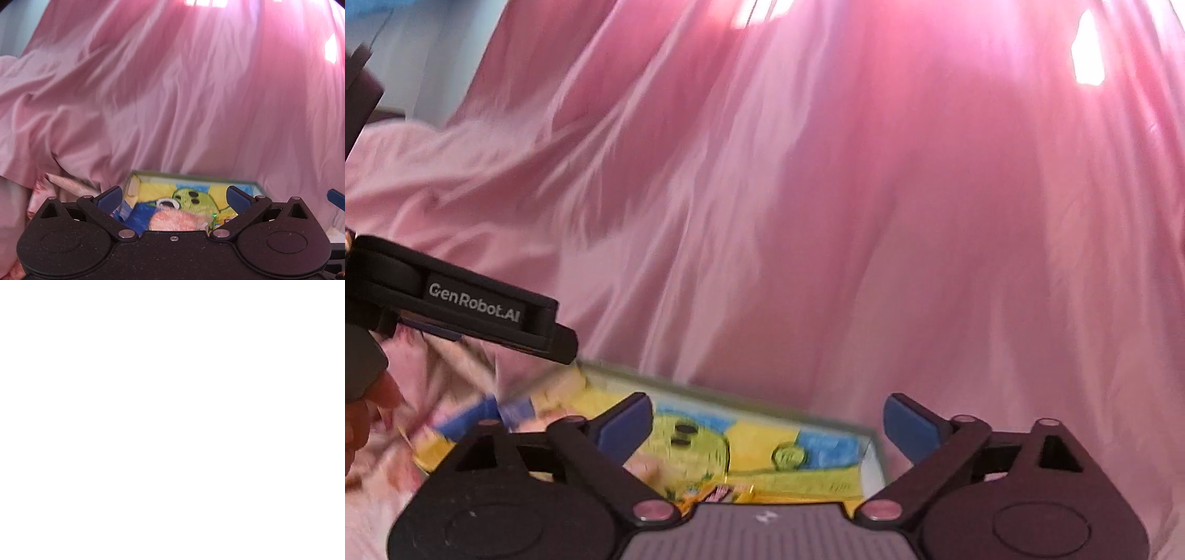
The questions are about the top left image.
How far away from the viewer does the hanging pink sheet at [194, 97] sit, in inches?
around 13.9 in
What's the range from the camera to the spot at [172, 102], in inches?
around 15.6 in
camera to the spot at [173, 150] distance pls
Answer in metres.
around 0.399 m
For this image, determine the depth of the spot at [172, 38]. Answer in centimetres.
around 39.1 cm
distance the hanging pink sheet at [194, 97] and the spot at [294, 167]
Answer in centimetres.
around 42.1 cm
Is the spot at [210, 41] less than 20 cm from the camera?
no
